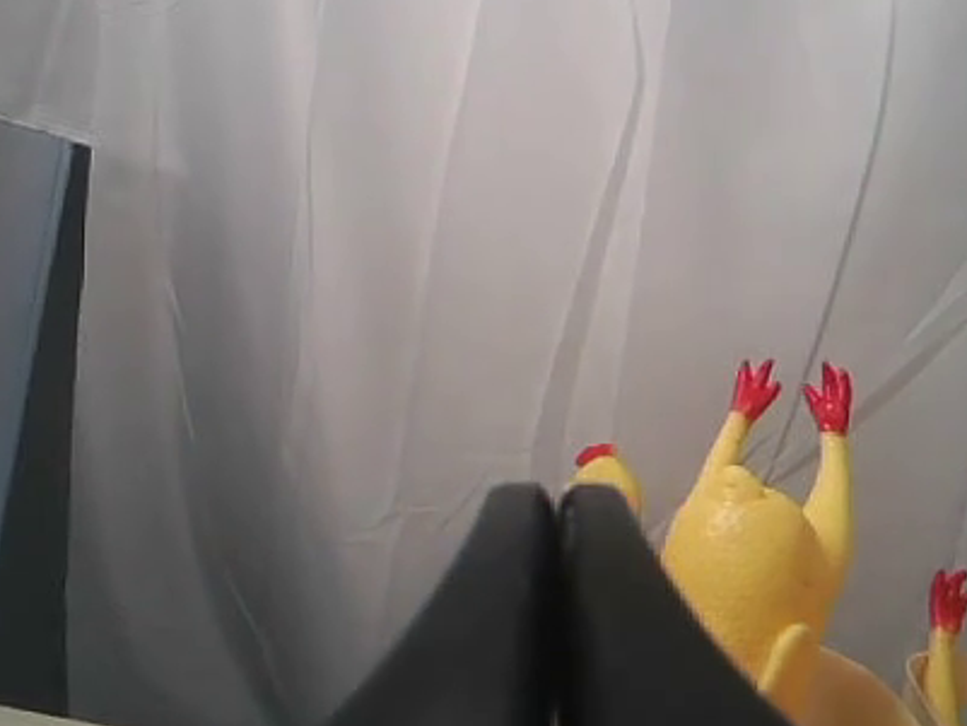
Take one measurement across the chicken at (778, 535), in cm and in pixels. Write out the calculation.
Real size ≈ 9.1 cm
Opposite edges: (681, 508), (850, 556)
Apparent size = sqrt((850 - 681)^2 + (556 - 508)^2) = 176 px
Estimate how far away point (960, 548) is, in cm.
85.9
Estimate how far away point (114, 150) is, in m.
0.906
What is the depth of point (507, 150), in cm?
82.7
